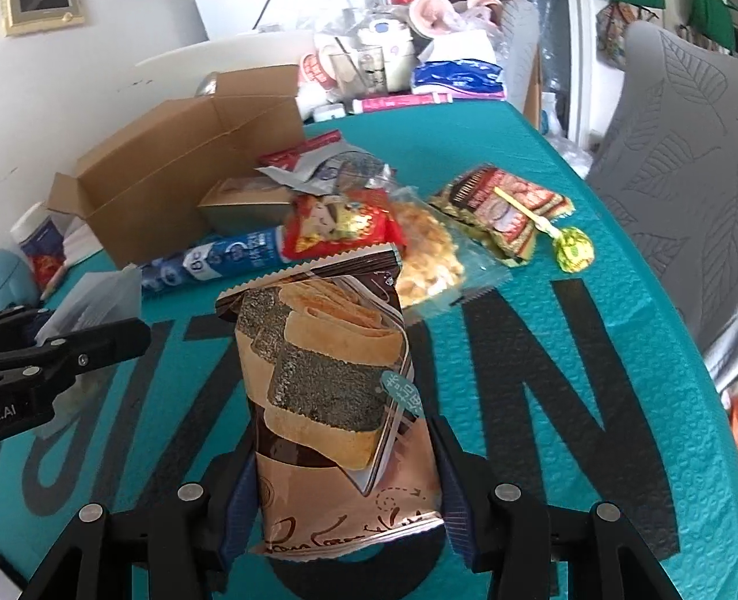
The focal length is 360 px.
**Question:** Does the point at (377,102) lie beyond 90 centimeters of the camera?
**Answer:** no

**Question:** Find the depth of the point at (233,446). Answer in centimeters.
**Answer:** 16.1 centimeters

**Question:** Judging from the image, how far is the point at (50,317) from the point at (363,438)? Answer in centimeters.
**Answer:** 16.5 centimeters

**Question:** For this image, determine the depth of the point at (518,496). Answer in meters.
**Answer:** 0.069 meters

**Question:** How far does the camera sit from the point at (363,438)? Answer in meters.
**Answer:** 0.094 meters

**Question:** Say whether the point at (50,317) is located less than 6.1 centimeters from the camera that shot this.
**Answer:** no

